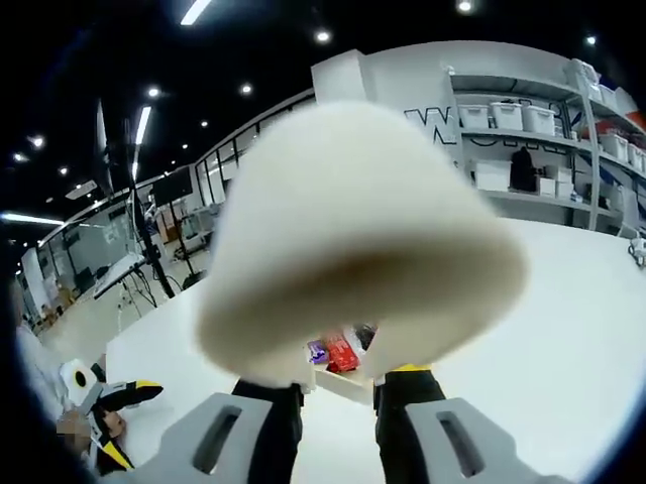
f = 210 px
- Work out how far the point at [385, 94] is from the camera's viewpoint.
- Approx. 200.7 centimetres.
- The point at [187, 322] is less than 70 centimetres from camera, true? True or false?
- True.
- Is the distance from the camera to the point at [508, 221] greater than the distance to the point at [202, 175]? True or false?
- False.
- Find the depth of the point at [173, 354].
- Approx. 29.6 centimetres.
- Between the point at [360, 431] and the point at [369, 78], which is further from where the shot was taken?
- The point at [369, 78].
